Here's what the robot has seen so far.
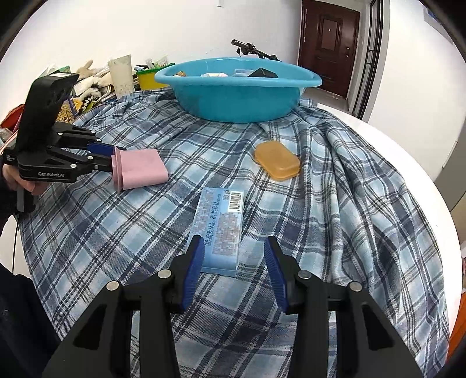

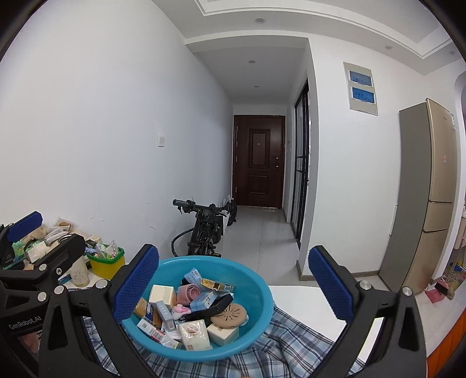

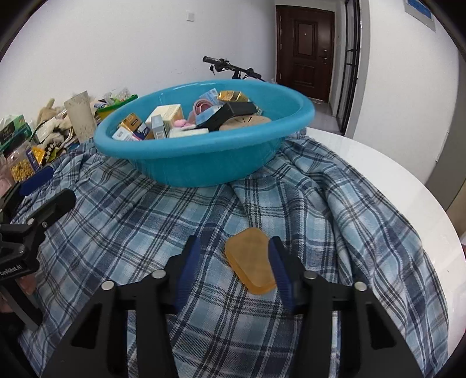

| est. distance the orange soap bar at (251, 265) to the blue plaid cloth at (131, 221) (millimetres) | 157 |
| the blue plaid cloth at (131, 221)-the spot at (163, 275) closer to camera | spot at (163, 275) |
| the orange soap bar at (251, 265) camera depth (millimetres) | 143 |
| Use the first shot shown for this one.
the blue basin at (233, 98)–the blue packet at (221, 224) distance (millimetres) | 194 |
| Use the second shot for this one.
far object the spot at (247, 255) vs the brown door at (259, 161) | brown door at (259, 161) |
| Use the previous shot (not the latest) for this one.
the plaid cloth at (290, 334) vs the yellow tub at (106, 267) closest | plaid cloth |
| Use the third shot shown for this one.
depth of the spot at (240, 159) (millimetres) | 192 |
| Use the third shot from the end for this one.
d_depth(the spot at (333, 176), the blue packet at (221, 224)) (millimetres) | 44 |
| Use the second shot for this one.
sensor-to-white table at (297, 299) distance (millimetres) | 438 |
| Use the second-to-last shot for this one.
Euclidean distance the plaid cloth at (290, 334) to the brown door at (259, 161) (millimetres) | 3918 |
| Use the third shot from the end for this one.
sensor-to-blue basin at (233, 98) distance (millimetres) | 242 |
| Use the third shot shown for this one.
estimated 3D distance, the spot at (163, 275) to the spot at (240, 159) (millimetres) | 147 |
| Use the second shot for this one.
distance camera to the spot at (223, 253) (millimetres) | 2132 |
